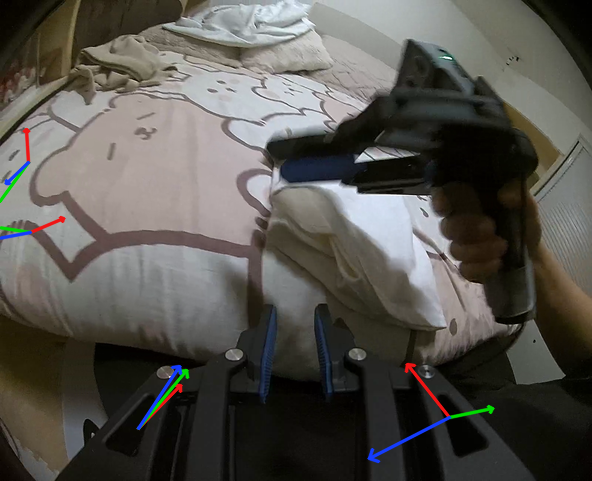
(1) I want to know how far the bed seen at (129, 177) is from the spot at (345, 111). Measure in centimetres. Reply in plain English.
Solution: The straight-line distance between the bed seen at (129, 177) and the spot at (345, 111) is 60.4 cm.
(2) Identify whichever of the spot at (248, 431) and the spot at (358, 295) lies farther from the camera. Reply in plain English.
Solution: Between the spot at (358, 295) and the spot at (248, 431), the one that lies farther from the camera is the spot at (358, 295).
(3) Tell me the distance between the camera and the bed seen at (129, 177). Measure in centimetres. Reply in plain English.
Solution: The picture puts the bed seen at (129, 177) at a depth of 16.2 cm.
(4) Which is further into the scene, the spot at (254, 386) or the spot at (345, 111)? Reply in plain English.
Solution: In terms of distance to the camera, between the spot at (254, 386) and the spot at (345, 111) the larger belongs to the spot at (345, 111).
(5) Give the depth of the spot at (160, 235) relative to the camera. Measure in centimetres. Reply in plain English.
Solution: Looking through the camera, the spot at (160, 235) is about 14.6 cm away.
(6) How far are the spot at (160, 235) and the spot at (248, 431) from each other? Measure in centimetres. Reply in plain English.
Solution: The real-world distance between the spot at (160, 235) and the spot at (248, 431) is approximately 15.4 cm.
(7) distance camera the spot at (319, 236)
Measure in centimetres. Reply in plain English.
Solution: From the viewpoint of this photo, the spot at (319, 236) is 16.5 cm away.
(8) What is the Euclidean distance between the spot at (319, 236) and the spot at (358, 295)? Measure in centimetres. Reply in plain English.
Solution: The segment joining the spot at (319, 236) and the spot at (358, 295) has a length of 5.7 cm.
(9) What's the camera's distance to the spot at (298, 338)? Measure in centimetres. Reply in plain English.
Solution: By my estimate, the spot at (298, 338) is 15.9 cm from the camera.
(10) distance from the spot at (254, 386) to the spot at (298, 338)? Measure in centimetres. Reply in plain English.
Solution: The direct distance between the spot at (254, 386) and the spot at (298, 338) works out to 9.6 cm.
